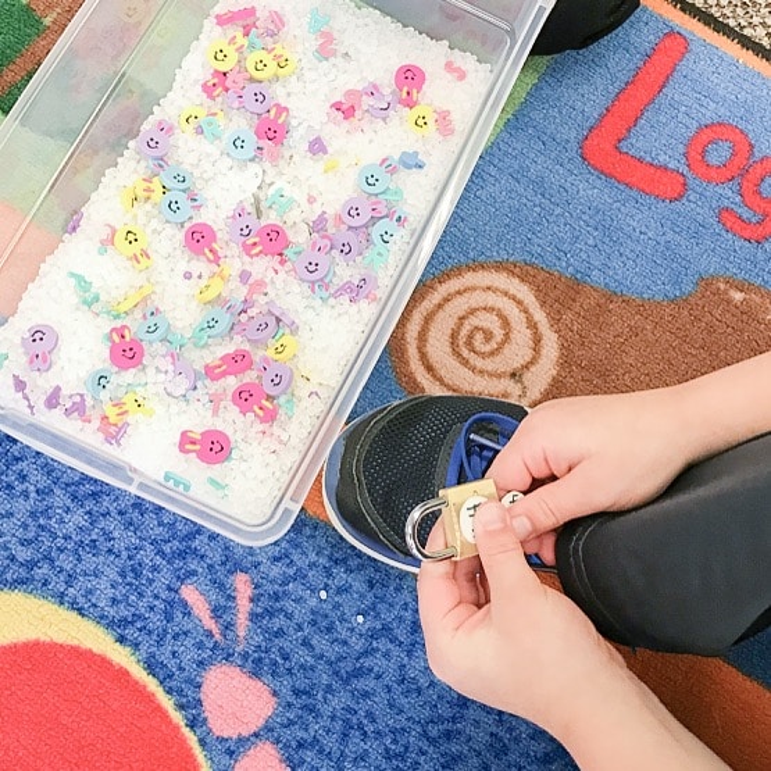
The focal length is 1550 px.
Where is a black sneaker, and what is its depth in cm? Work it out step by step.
Location: (409, 466)
Opposite edges: (334, 524), (496, 399)
Apparent size = √((496 − 334)² + (524 − 399)²) = 205 px
Actual size ≈ 10.9 cm
Depth = focal length × actual size / apparent size = 1550 × 10.9 / 205 = 82.4 cm
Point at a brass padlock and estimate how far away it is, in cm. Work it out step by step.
Location: (453, 518)
Opposite edges: (411, 552), (495, 486)
Apparent size = √((495 − 411)² + (552 − 486)²) = 107 px
Actual size ≈ 4.7 cm
Depth = focal length × actual size / apparent size = 1550 × 4.7 / 107 = 68.1 cm
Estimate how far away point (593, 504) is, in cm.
70.4
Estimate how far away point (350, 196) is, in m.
0.87
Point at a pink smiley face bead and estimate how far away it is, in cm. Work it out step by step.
Location: (206, 445)
Opposite edges: (179, 441), (231, 449)
Apparent size = √((231 − 179)² + (449 − 441)²) = 53 px
Actual size ≈ 2.8 cm
Depth = focal length × actual size / apparent size = 1550 × 2.8 / 53 = 81.9 cm
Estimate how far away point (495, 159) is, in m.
0.89
